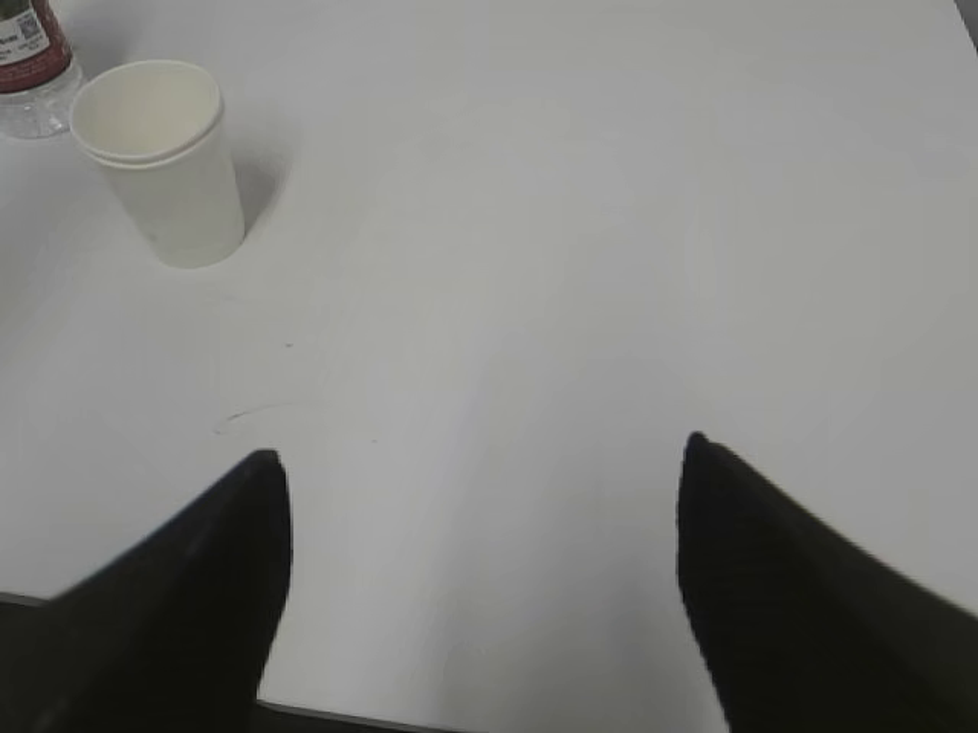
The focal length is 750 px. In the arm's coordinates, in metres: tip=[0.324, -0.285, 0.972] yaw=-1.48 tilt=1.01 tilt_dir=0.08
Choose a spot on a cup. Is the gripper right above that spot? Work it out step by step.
Cup: pixel (147, 118)
Spot straight below the gripper: (465, 692)
Error right in the image: about -0.164 m
Error up in the image: about 0.263 m
Image right, in the arm's axes = (cos(yaw), sin(yaw)) = (cos(-1.48), sin(-1.48)) = (0.091, -0.996)
Image up, in the arm's axes = (-sin(yaw), cos(yaw)) = (0.996, 0.091)
Move = error right * image right + error up * image up = -0.164 * (0.091, -0.996) + 0.263 * (0.996, 0.091) = (0.247, 0.187) m
Goal = tip + move = (0.324, -0.285) + (0.247, 0.187) = (0.571, -0.098) m
Length of the move = sqrt(0.247^2 + 0.187^2) = 0.310 m
Lined up (within 0.02 m)? 0.310 >= 0.02, so no
